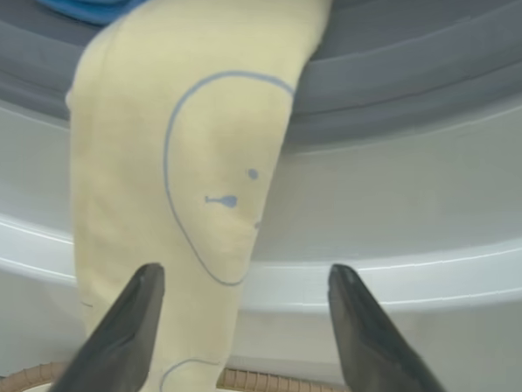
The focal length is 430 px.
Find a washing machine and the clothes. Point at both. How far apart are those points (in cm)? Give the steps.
Washing machine: at (517, 198), depth: about 14.5 cm
Clothes: at (177, 198), depth: about 13.2 cm
Offset across the image: about 11.3 cm
Depth offset = 14.5 - 13.2 = 1.3 cm
Distance = sqrt(offset across the image^2 + depth offset^2) = sqrt(11.3^2 + 1.3^2) = 11.4 cm
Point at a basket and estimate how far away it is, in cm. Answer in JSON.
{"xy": [290, 387], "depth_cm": 26.2}
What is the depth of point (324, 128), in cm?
12.8
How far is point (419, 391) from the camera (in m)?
0.070
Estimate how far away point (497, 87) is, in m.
0.110
